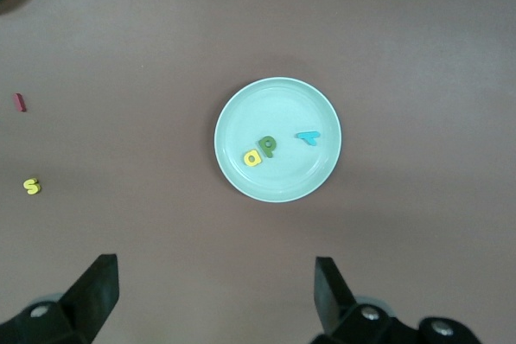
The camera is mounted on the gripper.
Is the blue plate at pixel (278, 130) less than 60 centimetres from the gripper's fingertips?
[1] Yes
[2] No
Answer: [1] Yes
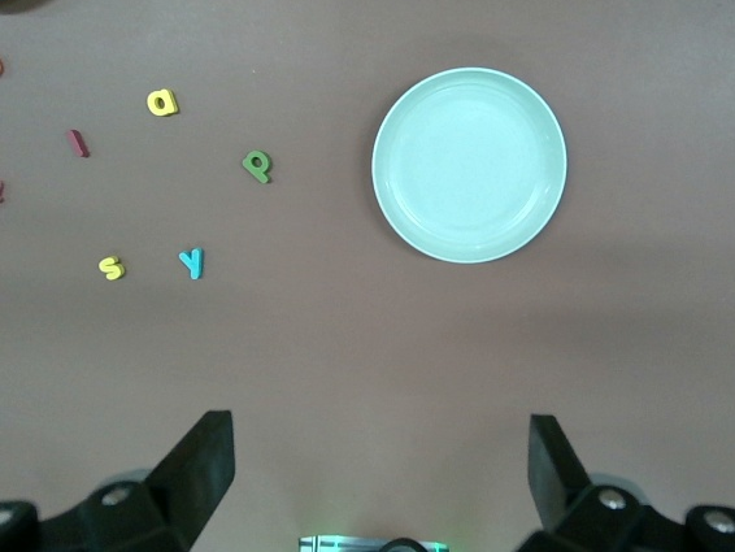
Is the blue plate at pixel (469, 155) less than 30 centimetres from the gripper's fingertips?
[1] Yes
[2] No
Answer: [2] No
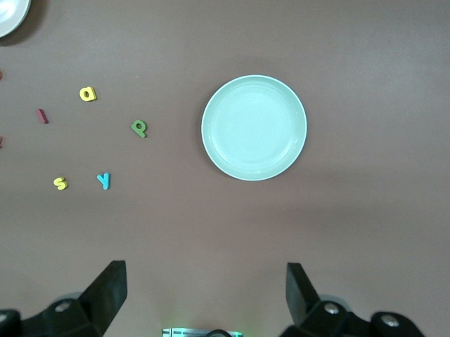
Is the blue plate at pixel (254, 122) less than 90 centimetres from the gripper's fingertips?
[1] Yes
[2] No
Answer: [1] Yes
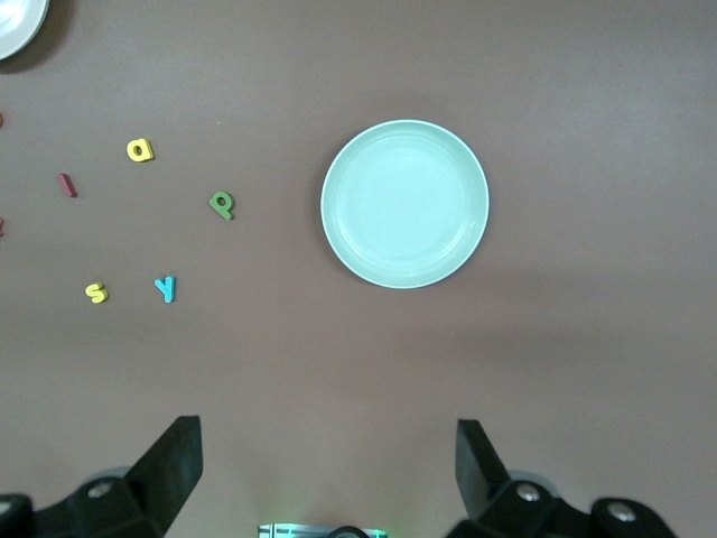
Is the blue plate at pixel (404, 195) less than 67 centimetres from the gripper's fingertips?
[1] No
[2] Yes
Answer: [2] Yes
